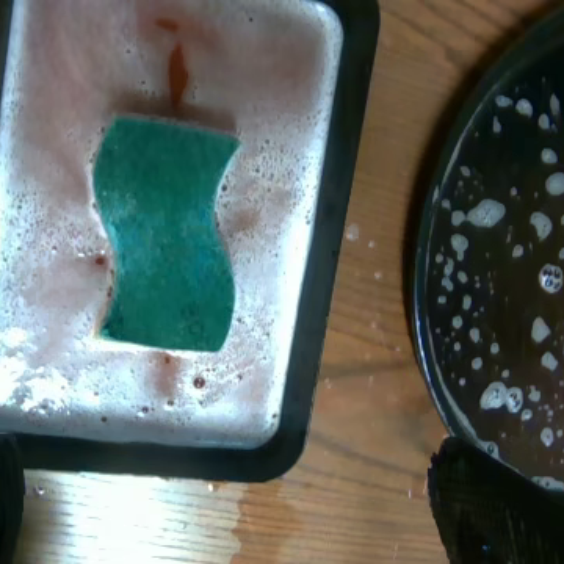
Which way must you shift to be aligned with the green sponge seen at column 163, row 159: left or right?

left

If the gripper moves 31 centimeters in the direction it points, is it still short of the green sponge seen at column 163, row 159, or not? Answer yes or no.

no

